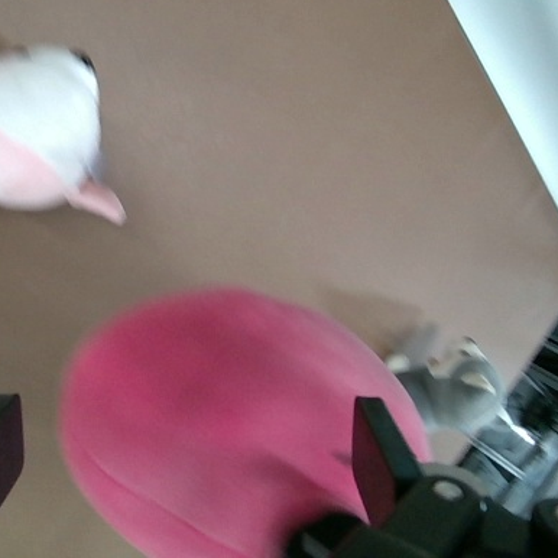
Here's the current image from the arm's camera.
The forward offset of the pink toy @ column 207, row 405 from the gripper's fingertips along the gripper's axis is 3.2 centimeters.
